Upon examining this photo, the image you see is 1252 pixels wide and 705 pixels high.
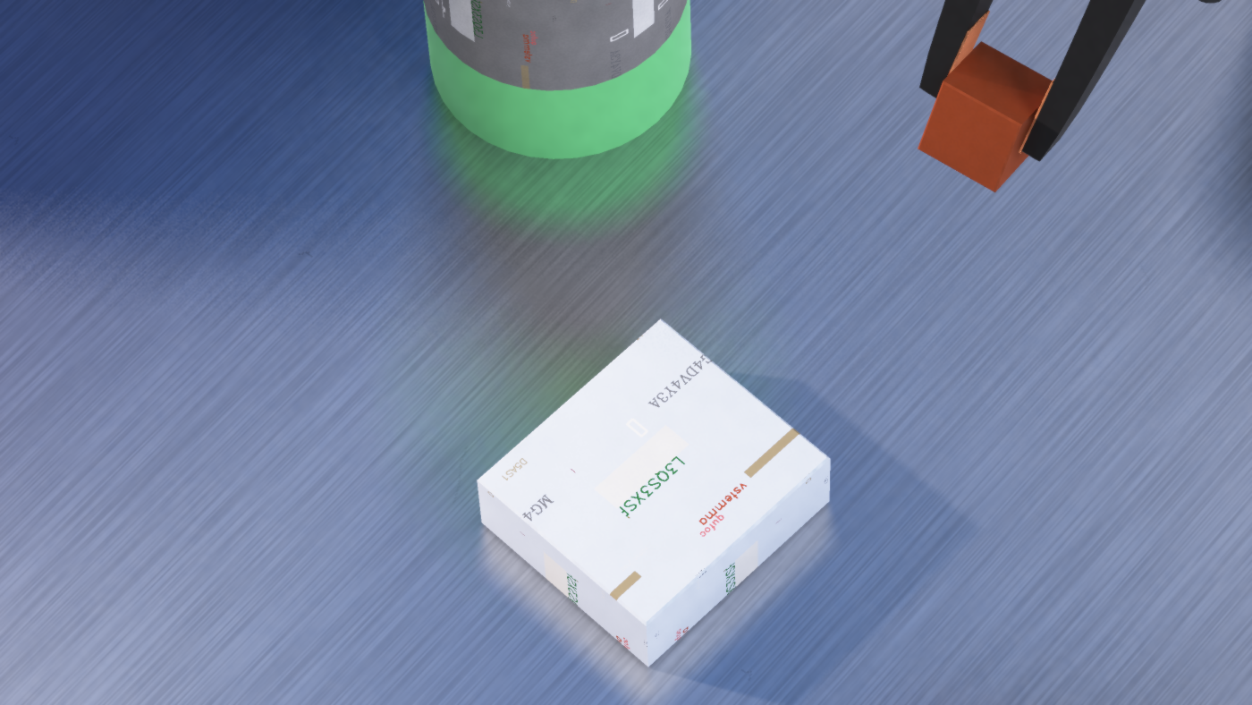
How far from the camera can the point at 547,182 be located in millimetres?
1500

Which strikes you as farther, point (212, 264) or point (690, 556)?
point (212, 264)

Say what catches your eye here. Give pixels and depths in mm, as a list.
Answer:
- cube [984,116]: 1228 mm

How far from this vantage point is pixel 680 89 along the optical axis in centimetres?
151.7

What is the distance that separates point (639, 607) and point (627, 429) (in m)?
0.063

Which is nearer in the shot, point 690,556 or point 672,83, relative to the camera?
point 690,556

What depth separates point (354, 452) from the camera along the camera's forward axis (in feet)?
4.752

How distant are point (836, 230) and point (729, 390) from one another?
9.0 cm

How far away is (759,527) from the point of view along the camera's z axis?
1402 mm

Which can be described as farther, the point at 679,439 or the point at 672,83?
the point at 672,83

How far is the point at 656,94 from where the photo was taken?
1.497 metres

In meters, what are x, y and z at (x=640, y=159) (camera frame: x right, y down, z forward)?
(0.005, -0.064, 1.503)

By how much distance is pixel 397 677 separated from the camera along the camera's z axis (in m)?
1.406

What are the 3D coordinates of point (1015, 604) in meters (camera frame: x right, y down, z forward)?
(0.121, 0.078, 1.414)

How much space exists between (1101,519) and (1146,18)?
7.63 inches

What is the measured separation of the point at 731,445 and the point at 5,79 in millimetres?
293

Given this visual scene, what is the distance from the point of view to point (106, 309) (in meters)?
1.479

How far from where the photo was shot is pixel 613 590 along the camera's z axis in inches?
54.63
